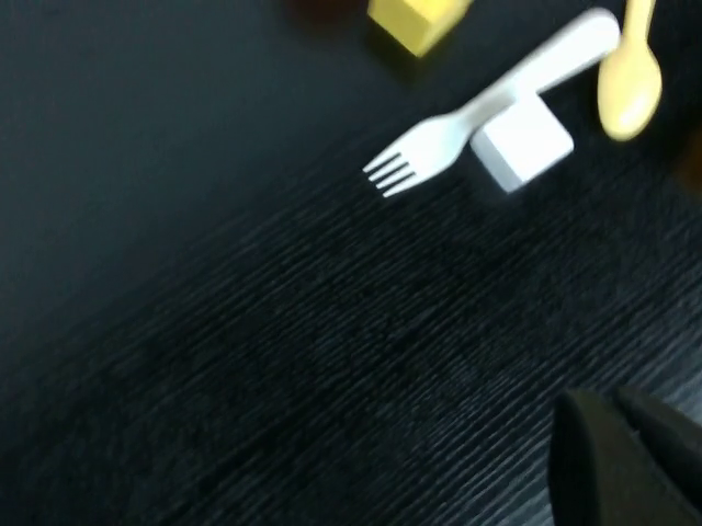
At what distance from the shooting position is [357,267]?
12.98 inches

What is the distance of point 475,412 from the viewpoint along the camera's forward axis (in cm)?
32.2

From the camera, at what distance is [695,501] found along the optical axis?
0.08 meters

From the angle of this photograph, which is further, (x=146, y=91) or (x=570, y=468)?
(x=146, y=91)

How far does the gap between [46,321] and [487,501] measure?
0.23 metres

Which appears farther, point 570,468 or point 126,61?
point 126,61

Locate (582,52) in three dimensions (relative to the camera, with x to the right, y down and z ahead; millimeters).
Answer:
(125, -116, 353)

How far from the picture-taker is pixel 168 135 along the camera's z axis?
0.34 metres

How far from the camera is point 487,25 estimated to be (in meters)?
0.35

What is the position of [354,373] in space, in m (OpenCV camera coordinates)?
(0.004, 0.049, 0.322)

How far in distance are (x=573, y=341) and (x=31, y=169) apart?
282mm

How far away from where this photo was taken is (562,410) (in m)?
0.11

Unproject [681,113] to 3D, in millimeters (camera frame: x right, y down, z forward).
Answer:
(176, -84, 352)

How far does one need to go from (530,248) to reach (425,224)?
5.5cm

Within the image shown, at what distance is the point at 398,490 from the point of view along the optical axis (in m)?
0.32

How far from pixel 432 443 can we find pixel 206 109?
0.20 meters

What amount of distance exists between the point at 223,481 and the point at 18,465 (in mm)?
94

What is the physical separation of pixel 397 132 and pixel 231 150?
0.281 feet

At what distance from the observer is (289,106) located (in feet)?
1.12

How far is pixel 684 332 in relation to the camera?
0.33 m
